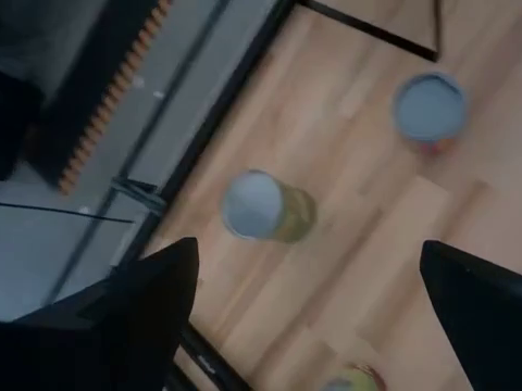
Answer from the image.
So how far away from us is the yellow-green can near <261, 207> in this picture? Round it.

33 centimeters

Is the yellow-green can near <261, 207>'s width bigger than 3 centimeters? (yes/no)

Yes

